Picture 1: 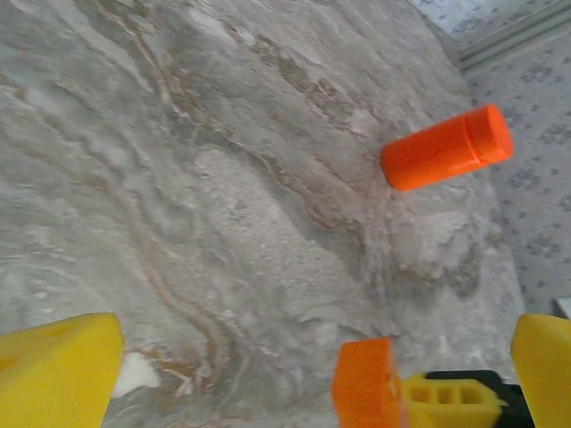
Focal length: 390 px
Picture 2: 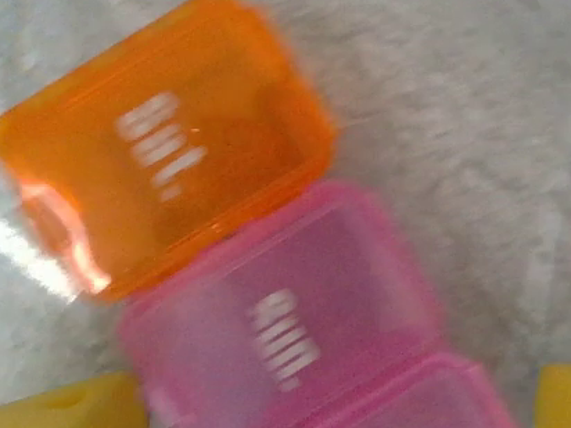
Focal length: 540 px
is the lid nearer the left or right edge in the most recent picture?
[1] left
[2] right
1
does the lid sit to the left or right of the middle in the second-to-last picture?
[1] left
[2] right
2
